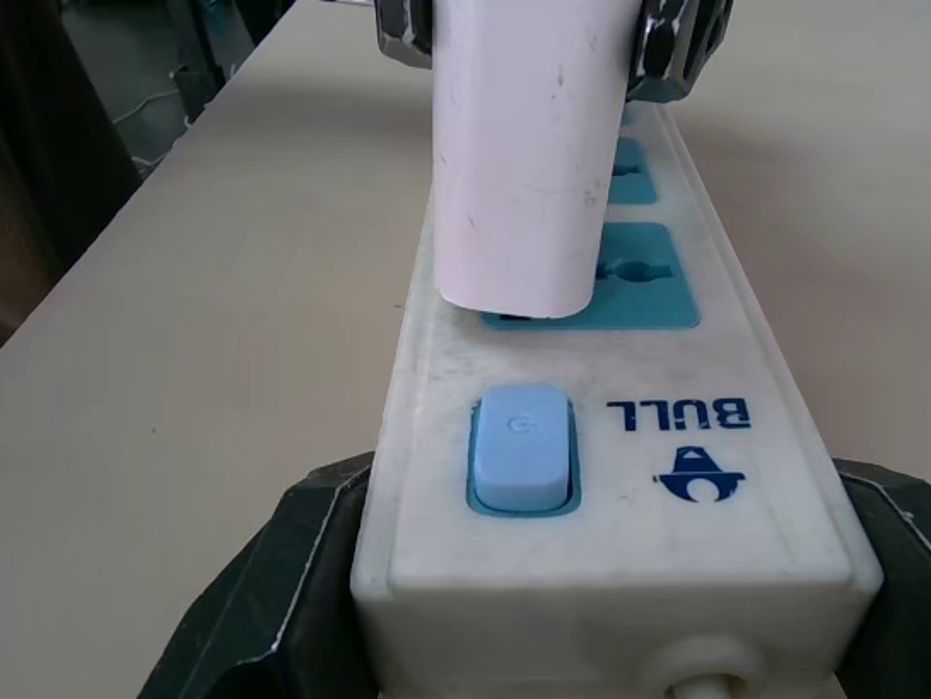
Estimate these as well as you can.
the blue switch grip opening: 1.0 centimetres
